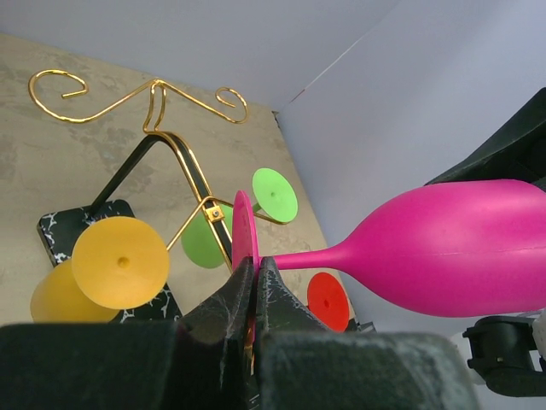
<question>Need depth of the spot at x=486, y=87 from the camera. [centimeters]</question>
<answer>73.6</answer>
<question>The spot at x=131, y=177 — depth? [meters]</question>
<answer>0.630</answer>
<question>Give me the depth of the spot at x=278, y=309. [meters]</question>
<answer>0.086</answer>
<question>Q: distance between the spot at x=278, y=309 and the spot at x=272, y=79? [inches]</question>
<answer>38.7</answer>
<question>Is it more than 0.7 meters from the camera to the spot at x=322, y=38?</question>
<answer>yep</answer>
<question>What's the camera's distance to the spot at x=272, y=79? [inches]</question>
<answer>38.7</answer>
